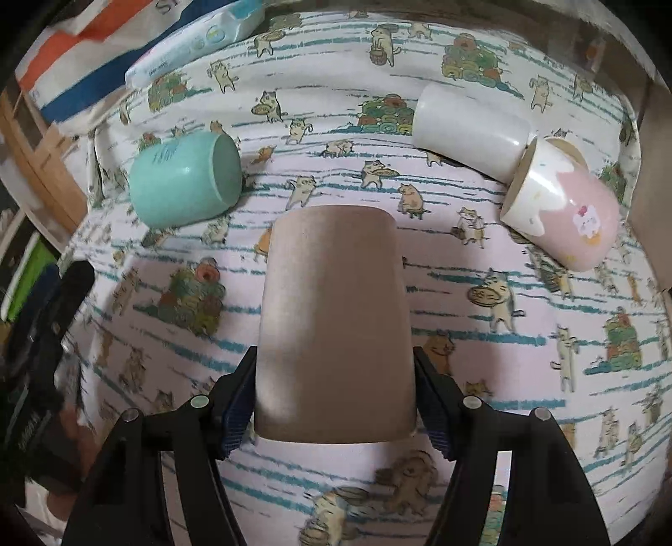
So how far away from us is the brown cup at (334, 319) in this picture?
9.3 centimetres

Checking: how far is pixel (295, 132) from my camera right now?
30.2 centimetres

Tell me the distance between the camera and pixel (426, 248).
18.6 centimetres

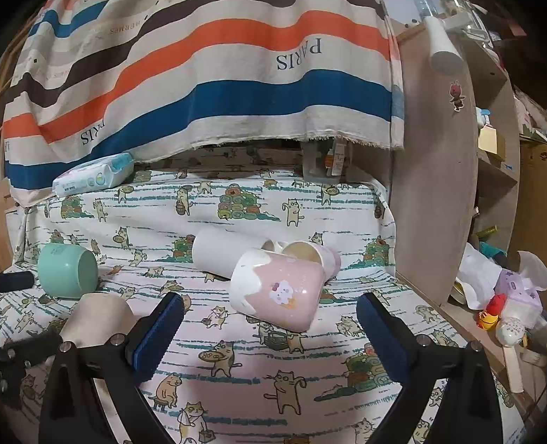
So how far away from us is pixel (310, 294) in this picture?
20.1 centimetres

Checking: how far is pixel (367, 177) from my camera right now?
42.4 centimetres

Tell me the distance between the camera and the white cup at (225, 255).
30.7 centimetres

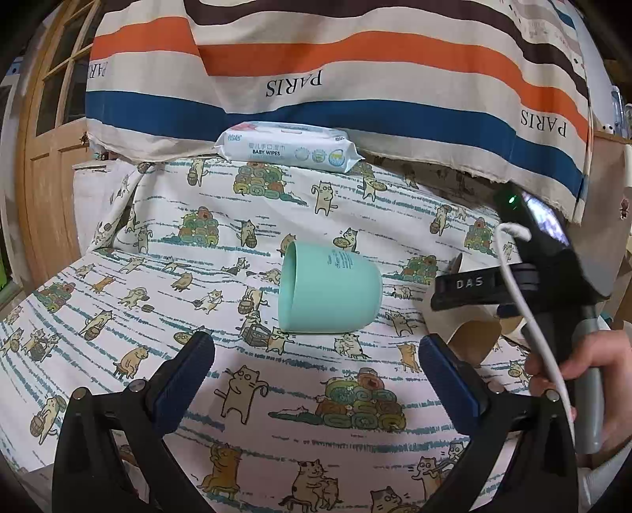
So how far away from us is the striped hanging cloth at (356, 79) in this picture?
31.8 centimetres

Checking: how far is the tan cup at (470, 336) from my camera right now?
22.5 centimetres

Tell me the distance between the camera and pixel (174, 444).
10.9 centimetres

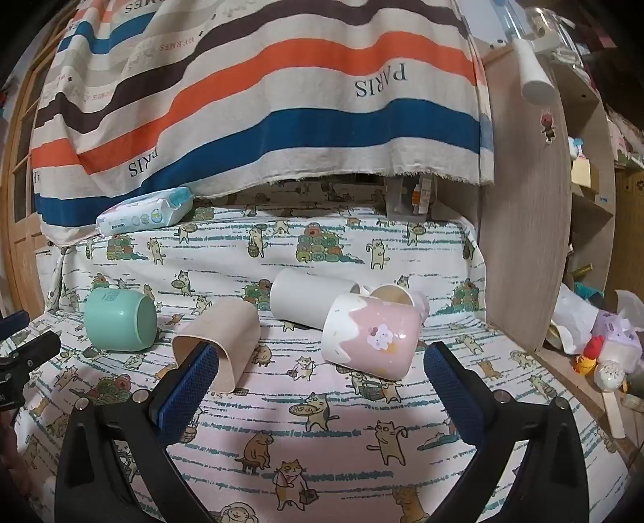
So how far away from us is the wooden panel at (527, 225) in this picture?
27.6 centimetres

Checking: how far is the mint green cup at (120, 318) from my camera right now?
22.8 centimetres

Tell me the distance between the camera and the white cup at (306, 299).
33.0 centimetres

